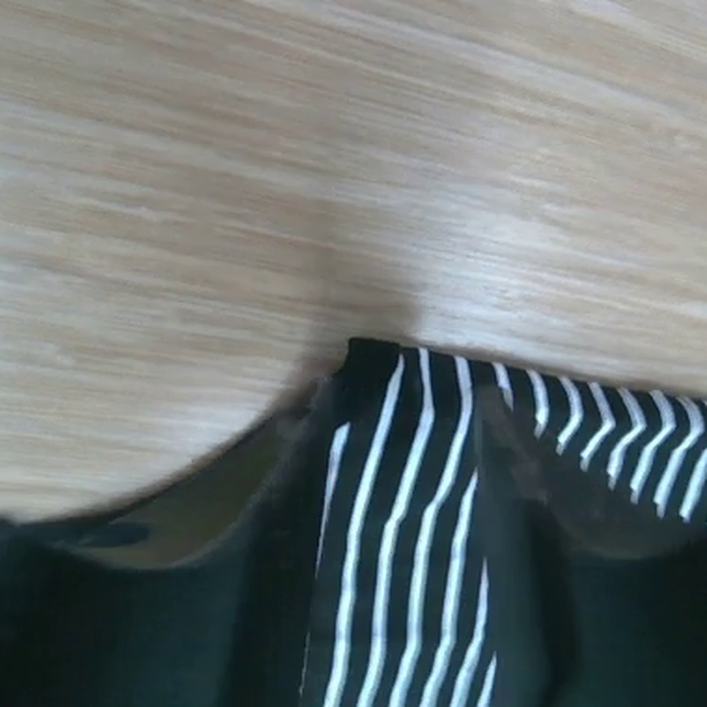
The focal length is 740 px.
Q1. The gripper needs to line up with the striped cloth @ (385, 525); what side-to-side move does that take? [cm]
A1. 0.6 centimeters to the left

